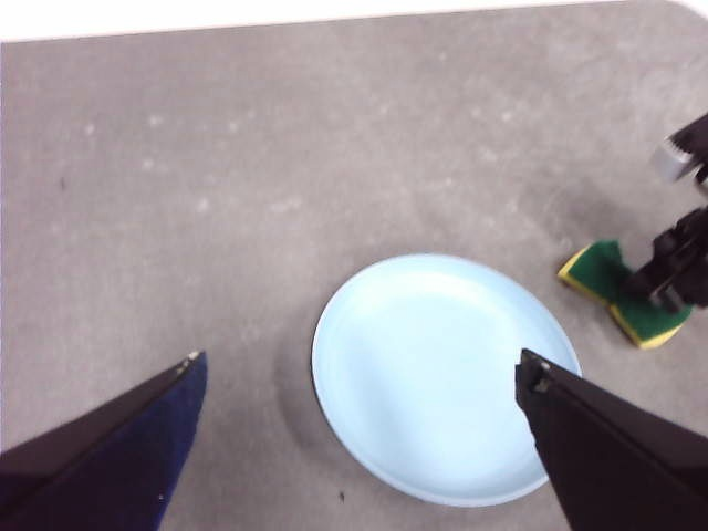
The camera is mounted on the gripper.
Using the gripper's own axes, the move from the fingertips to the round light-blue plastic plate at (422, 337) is 48 mm to the right, 123 mm down and 242 mm forward.
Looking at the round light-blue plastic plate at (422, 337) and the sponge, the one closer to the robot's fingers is the round light-blue plastic plate.
